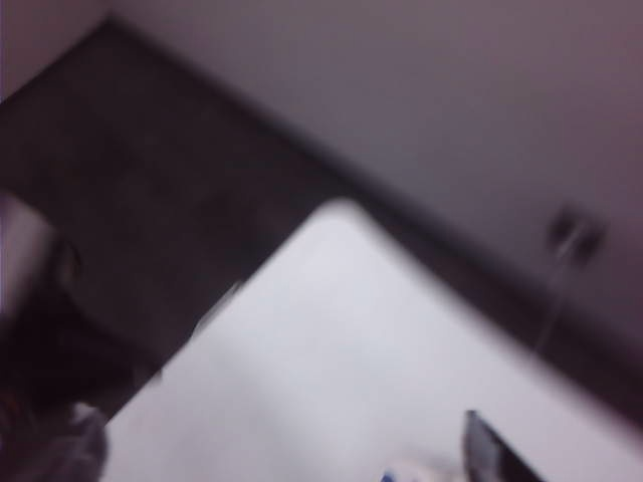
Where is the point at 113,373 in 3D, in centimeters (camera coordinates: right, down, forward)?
(-14.2, 8.9, 30.5)

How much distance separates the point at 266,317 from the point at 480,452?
54.4 centimetres

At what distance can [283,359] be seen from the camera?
573mm

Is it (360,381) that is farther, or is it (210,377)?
(210,377)

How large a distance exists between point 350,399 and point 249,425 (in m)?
0.126

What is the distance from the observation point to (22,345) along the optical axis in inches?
10.54

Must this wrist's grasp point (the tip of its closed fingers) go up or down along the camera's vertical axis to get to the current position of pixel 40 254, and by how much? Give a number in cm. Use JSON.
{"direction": "up", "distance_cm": 2.9}

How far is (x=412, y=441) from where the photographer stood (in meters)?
0.475

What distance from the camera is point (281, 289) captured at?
2.063ft

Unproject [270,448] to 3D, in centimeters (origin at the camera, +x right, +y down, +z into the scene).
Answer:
(-6.4, 23.7, 52.0)

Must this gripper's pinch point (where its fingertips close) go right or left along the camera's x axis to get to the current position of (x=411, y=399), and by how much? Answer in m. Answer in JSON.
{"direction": "right", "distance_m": 0.100}

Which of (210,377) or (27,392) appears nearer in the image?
(27,392)

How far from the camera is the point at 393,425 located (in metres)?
0.489

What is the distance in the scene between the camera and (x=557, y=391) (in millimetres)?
454

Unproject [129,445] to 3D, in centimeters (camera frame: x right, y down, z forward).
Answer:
(-25.1, 26.1, 58.2)

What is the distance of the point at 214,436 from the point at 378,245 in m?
0.312

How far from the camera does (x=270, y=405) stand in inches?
21.52

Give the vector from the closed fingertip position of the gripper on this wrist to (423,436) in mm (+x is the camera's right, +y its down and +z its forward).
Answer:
(108, 166, 378)

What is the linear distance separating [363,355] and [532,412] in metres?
0.185

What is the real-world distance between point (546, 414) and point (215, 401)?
376 mm

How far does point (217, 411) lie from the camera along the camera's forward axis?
56.5cm

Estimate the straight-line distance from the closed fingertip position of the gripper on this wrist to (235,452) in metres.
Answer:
0.492

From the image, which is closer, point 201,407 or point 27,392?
point 27,392

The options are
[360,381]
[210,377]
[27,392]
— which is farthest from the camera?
[210,377]

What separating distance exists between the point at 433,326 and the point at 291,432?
20.2 cm

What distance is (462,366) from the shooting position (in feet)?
1.628

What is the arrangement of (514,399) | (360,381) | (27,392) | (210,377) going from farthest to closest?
(210,377)
(360,381)
(514,399)
(27,392)
